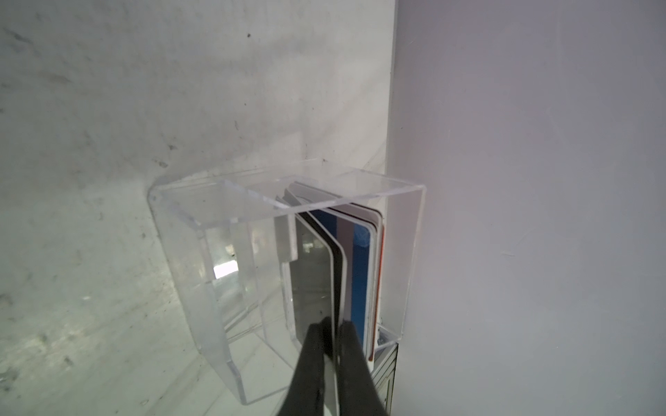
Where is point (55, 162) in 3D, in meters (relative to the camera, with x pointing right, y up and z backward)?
(-0.101, 0.014, -0.086)

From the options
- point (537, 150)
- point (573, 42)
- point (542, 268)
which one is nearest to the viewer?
point (573, 42)

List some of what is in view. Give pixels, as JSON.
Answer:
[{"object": "black card", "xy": [314, 288]}, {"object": "blue card", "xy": [360, 259]}, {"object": "clear box", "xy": [216, 252]}]

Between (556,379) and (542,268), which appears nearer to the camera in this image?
(542,268)

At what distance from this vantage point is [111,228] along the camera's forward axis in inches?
4.05

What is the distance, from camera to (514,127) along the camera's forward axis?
22.2cm

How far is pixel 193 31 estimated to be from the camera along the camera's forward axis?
0.10 m

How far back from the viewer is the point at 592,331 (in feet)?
0.77

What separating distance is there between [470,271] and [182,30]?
351 mm

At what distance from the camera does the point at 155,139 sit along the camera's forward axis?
106mm

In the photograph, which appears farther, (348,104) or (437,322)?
(437,322)

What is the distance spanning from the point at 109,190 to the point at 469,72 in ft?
0.96

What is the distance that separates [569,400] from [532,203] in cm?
22.9

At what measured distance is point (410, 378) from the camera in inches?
17.97

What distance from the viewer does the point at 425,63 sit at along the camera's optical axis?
0.839ft

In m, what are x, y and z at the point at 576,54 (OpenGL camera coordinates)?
(0.194, 0.108, -0.182)

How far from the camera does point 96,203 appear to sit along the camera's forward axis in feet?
0.32

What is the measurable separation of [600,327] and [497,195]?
150 millimetres
